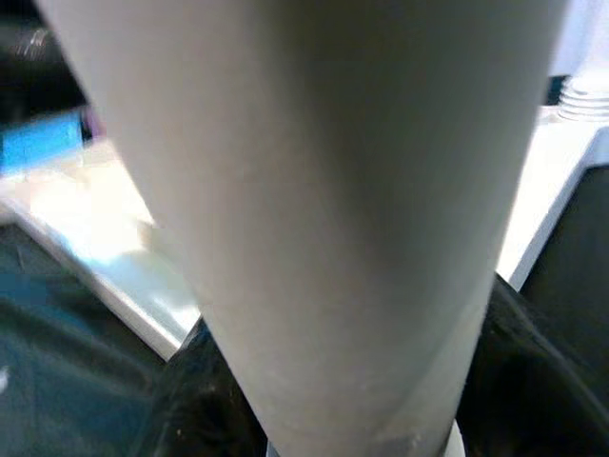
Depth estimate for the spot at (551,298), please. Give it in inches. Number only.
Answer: 7.3
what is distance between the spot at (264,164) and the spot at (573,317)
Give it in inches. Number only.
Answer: 7.4
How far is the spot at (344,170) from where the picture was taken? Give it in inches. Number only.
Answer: 1.7
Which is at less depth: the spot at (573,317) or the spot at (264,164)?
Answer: spot at (264,164)
